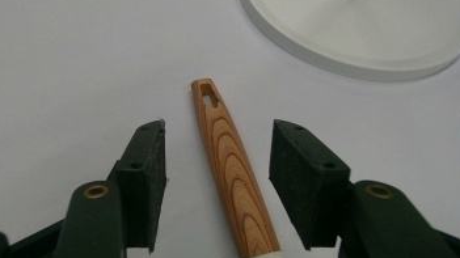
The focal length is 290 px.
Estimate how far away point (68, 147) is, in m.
0.178
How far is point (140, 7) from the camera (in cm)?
25.1
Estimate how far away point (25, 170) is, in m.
0.169
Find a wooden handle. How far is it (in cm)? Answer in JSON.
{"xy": [245, 208], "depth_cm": 14.0}
